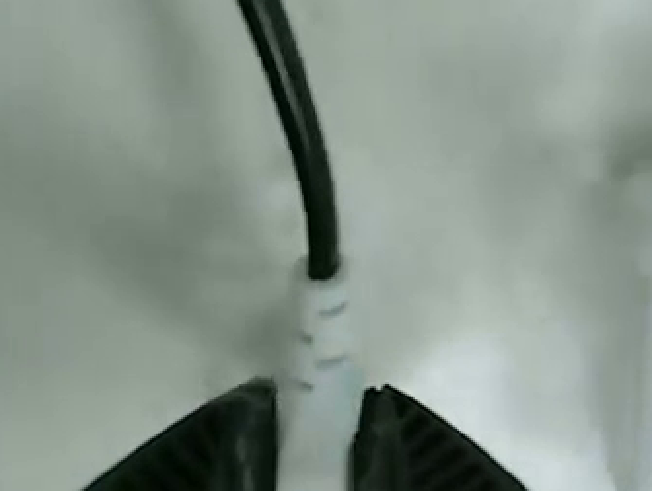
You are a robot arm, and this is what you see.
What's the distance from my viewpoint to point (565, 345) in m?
0.12
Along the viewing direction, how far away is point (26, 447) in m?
0.13
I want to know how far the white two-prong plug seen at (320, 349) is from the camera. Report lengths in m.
0.11
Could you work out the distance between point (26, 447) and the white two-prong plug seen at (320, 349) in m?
0.05
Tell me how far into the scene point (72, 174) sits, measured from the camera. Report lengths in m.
0.11
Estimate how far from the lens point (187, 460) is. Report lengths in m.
0.11
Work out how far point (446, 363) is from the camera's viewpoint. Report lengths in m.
0.12
